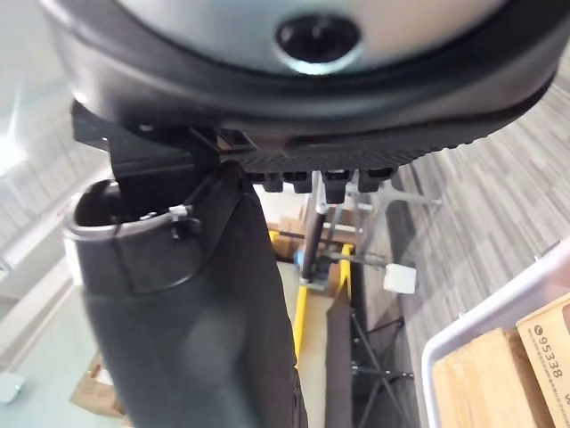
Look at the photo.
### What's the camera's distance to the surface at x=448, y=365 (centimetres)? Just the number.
39.7

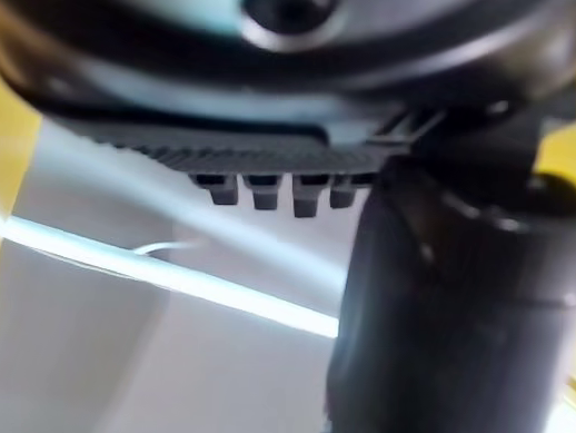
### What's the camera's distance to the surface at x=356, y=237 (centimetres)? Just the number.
6.6

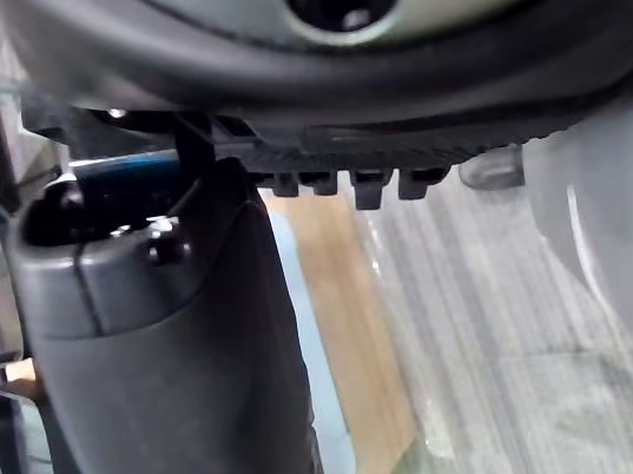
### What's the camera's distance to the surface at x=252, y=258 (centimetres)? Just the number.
6.8

